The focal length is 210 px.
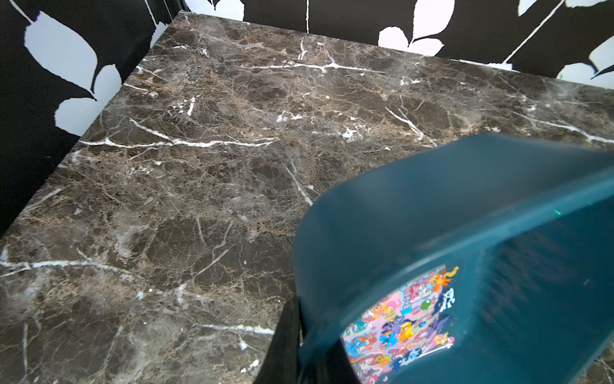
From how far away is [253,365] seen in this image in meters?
0.213

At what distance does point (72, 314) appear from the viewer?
22.2cm

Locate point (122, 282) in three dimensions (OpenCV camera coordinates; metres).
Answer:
(-0.197, 0.100, 0.238)

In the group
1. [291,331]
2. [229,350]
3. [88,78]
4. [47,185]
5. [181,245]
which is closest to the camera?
[291,331]

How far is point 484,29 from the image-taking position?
421 millimetres

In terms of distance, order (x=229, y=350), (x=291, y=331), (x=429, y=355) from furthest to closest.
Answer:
(x=229, y=350)
(x=429, y=355)
(x=291, y=331)

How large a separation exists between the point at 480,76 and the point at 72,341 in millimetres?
715

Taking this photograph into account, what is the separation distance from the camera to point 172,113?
0.347 meters

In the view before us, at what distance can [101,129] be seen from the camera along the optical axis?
0.325 meters

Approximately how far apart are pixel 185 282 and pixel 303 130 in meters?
0.251

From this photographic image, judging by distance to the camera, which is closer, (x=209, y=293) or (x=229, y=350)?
(x=229, y=350)

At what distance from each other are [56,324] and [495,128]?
25.41 inches

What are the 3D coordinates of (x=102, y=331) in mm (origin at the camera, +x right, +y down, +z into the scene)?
(-201, 138, 218)

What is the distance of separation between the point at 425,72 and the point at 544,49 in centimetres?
24.0

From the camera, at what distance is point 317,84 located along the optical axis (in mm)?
395

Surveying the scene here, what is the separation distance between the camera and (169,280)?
0.242 metres

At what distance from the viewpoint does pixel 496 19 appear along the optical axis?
403mm

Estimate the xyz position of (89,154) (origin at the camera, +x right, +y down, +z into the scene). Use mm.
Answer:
(-300, -41, 305)

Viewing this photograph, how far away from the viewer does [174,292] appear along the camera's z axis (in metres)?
0.236

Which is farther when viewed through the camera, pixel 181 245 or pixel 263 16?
pixel 263 16

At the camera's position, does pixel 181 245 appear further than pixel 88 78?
No

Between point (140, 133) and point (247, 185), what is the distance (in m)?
0.185

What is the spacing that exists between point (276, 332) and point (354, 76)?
43.1cm
